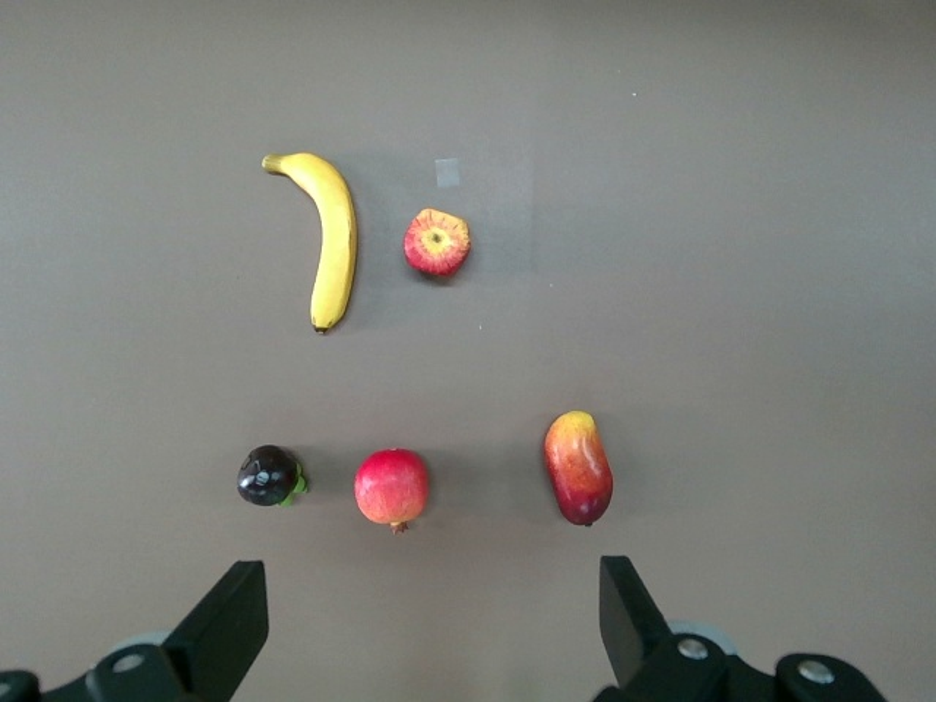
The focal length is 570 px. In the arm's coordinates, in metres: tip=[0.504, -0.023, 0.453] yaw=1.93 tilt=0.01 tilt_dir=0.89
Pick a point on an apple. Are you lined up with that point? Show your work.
Apple: pixel (438, 243)
Where the gripper would land: (462, 375)
Offset right in the image ≈ -0.021 m
Offset up in the image ≈ 0.136 m
Image right, in the arm's axes = (cos(yaw), sin(yaw)) = (cos(1.93), sin(1.93)) = (-0.352, 0.936)
Image up, in the arm's axes = (-sin(yaw), cos(yaw)) = (-0.936, -0.352)
Move = offset right × image right + offset up × image up = -0.021 × (-0.352, 0.936) + 0.136 × (-0.936, -0.352) = (-0.120, -0.068) m
Goal = tip + move = (0.504, -0.023) + (-0.120, -0.068) = (0.384, -0.091) m
Length of the move = √((-0.120)² + (-0.068)²) = 0.138 m
Lined up (within 0.02 m)? 0.138 ≥ 0.02, so no
